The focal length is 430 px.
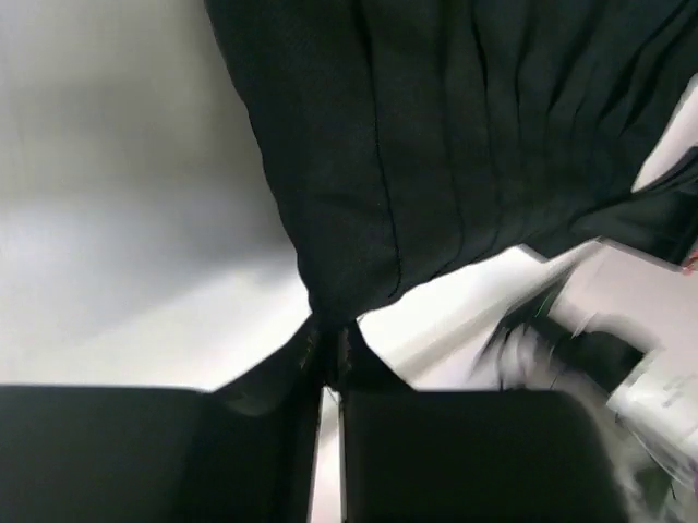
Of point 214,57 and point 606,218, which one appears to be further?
point 606,218

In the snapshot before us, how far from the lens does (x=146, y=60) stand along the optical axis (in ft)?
0.337

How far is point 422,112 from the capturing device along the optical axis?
18.1cm

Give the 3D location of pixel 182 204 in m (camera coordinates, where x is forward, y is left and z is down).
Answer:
(0.137, 0.054, -0.020)

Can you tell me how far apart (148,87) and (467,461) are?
11.3 centimetres

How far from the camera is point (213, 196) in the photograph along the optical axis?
143 mm

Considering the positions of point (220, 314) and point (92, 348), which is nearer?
point (92, 348)

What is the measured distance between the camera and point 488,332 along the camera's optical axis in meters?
0.538

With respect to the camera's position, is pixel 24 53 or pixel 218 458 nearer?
pixel 218 458

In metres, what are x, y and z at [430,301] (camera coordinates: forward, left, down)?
(0.348, -0.066, 0.029)

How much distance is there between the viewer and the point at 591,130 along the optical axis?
11.72 inches

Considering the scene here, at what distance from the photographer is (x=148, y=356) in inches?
7.04

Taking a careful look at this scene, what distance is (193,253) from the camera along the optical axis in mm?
155

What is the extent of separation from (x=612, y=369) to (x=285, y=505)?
547 mm

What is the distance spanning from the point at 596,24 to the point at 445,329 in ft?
0.901

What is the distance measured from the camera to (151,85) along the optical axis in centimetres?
10.7

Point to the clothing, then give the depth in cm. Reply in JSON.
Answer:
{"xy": [436, 142], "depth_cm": 19.4}
